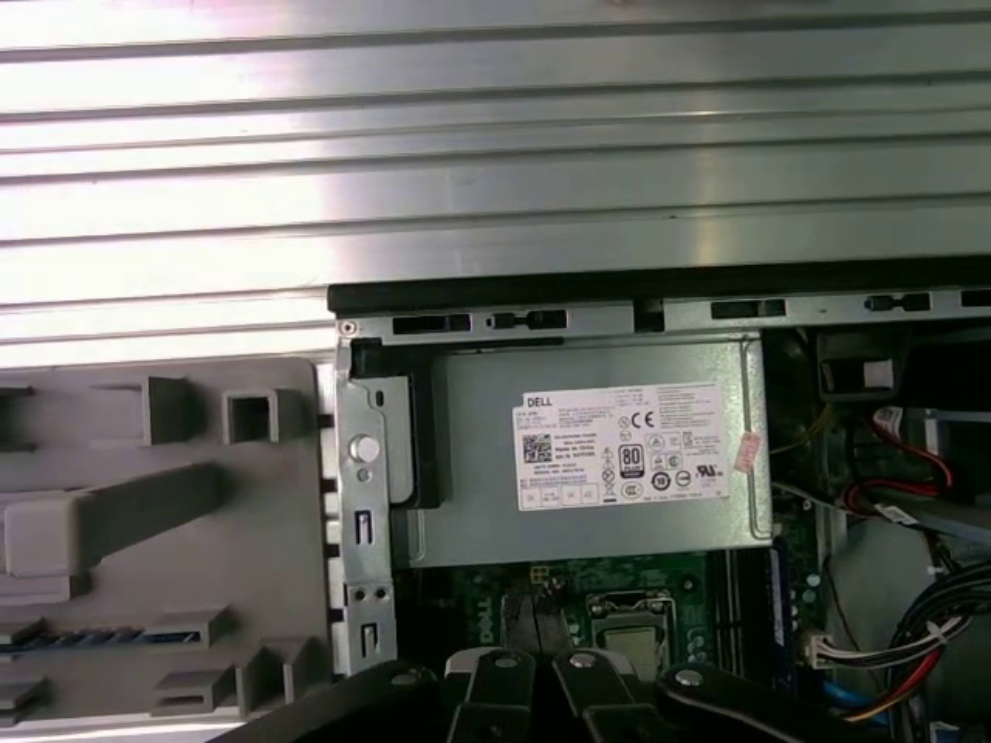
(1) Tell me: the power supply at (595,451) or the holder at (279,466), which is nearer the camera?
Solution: That's the power supply.
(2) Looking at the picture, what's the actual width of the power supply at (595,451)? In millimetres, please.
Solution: 78 mm or so.
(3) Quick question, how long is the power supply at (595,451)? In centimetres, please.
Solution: around 11.4 cm
